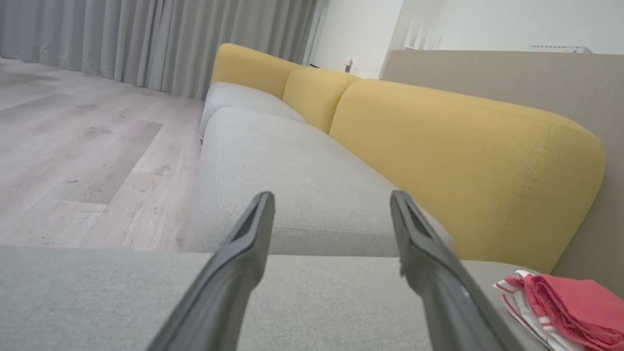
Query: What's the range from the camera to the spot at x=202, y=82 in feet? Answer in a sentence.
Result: From the viewpoint of this photo, the spot at x=202, y=82 is 11ft away.
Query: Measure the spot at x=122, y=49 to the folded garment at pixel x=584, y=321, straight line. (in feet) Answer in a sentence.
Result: The spot at x=122, y=49 and the folded garment at pixel x=584, y=321 sit about 12ft from each other.
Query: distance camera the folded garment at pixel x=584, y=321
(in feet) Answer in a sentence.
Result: The folded garment at pixel x=584, y=321 lies at roughly 1ft from the camera.
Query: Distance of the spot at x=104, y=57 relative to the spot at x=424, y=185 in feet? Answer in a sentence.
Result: distance from the spot at x=424, y=185 to the spot at x=104, y=57 is roughly 11ft
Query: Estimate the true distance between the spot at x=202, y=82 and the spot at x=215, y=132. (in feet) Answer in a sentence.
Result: A straight line from the spot at x=202, y=82 to the spot at x=215, y=132 would be 9ft long.
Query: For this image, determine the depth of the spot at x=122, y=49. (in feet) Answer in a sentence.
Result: The distance from the camera to the spot at x=122, y=49 is 10ft.
